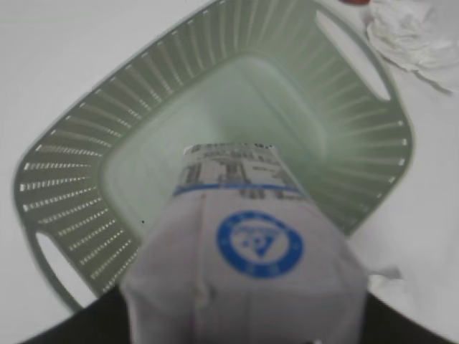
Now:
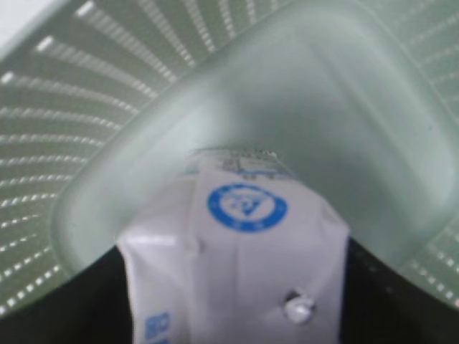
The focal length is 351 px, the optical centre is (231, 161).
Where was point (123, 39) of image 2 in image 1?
[154, 67]
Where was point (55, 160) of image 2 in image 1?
[109, 129]
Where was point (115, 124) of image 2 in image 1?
[139, 114]
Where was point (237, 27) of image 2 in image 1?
[205, 66]
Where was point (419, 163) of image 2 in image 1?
[306, 140]
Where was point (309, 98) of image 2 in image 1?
[245, 104]
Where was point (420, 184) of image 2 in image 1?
[307, 152]
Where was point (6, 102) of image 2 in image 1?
[109, 89]
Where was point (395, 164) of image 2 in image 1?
[293, 141]
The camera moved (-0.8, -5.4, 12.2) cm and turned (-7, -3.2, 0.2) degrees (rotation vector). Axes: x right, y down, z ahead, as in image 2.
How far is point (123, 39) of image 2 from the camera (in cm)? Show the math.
In image 1: (154, 67)
Lens distortion: small
With the camera's turn undone = (154, 67) rotated by (7, 3.2, -0.2) degrees = (171, 21)
Shift in x = 171 - 123 = 48 px
Pixels from centre = 171 - 231 = -60 px
Depth = (focal length · move right - pixels from centre · move ahead) / shift = (351 · (-0.8) - (-60) · 12.2) / 48 = (-280.8 - (-732)) / 48 = 451.2 / 48 = 9.4 cm
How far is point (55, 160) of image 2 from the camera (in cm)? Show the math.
In image 1: (109, 129)
Lens distortion: small
With the camera's turn undone = (109, 129) rotated by (7, 3.2, -0.2) degrees = (128, 86)
Shift in y = 86 - 160 = -74 px
Pixels from centre = 86 - 161 = -75 px
Depth = (focal length · move down - pixels from centre · move ahead) / shift = (351 · (-5.4) - (-75) · 12.2) / (-74) = (-1895.4 - (-915)) / (-74) = -980.4 / (-74) = 13.2 cm
